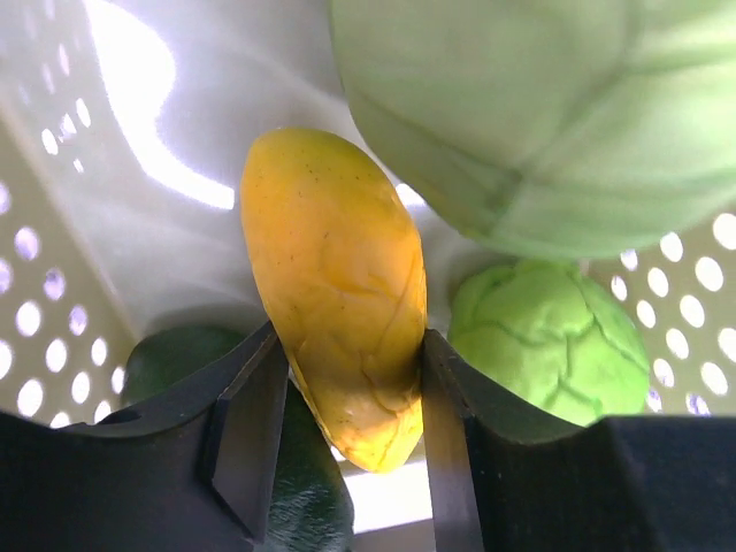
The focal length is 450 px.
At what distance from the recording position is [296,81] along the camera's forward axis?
5.19 inches

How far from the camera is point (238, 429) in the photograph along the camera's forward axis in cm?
9.2

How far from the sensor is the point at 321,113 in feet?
0.454

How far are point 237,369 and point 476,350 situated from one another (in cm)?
9.9

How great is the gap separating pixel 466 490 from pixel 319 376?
2.32 inches

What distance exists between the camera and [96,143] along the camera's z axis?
0.135 meters

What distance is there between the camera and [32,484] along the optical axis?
0.137ft

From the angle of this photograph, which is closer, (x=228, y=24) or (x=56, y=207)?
(x=228, y=24)

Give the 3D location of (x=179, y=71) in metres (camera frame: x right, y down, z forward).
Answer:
(-0.054, -0.059, 0.126)

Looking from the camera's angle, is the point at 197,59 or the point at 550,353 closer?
the point at 197,59

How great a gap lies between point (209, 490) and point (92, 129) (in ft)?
0.371

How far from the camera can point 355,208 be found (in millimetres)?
109

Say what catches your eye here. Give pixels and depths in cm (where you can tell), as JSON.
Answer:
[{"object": "large pale green cabbage", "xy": [541, 116]}, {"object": "smaller green vegetable", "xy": [552, 339]}, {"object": "yellow-orange toy fruit", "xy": [334, 289], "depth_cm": 11.1}]

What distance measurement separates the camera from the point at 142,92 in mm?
128

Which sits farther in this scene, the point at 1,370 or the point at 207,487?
the point at 1,370

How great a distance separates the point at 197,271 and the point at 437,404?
0.106m

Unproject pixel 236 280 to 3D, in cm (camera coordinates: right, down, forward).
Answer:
(-5.2, -0.1, 17.2)

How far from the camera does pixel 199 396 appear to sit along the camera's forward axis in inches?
3.37
